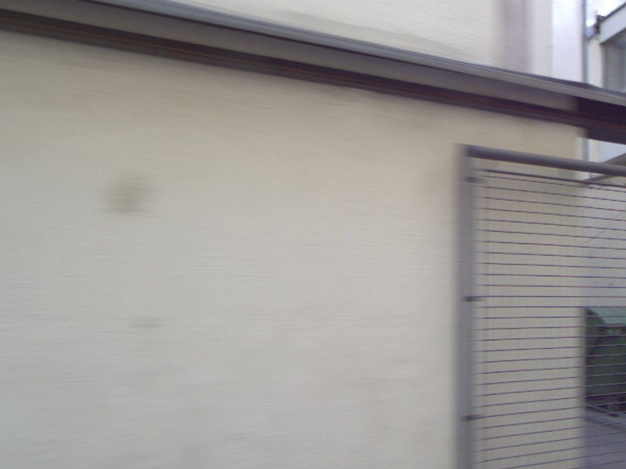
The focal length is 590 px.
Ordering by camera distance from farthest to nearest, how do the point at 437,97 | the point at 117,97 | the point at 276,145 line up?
1. the point at 437,97
2. the point at 276,145
3. the point at 117,97

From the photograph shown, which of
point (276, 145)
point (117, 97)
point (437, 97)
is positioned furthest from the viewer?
point (437, 97)

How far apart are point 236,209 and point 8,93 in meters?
0.76

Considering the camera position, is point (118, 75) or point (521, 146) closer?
point (118, 75)

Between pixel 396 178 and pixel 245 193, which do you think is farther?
pixel 396 178

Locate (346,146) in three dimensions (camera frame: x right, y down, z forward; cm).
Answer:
(14, -33, 234)

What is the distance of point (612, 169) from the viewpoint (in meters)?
2.59

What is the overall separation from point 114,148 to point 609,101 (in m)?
2.07

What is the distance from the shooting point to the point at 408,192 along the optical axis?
242cm

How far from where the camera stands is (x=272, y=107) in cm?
225

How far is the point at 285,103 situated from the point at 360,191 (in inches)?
16.8

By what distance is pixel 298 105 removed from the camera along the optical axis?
2.30m

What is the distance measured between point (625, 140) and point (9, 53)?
2678 mm

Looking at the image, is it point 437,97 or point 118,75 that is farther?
point 437,97

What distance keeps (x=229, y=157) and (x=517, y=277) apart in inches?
51.9

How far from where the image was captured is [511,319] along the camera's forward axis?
2.48 metres

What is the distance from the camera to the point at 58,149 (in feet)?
6.79

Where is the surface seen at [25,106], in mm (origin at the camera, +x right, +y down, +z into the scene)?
(-877, -375, 2038)

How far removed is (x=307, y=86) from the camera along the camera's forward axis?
2.32 metres

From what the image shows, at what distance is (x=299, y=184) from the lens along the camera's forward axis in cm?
228

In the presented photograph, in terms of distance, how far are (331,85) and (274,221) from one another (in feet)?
1.83

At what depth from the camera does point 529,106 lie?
2.49 meters

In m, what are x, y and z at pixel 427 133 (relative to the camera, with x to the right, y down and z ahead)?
(0.48, -0.41, 2.45)
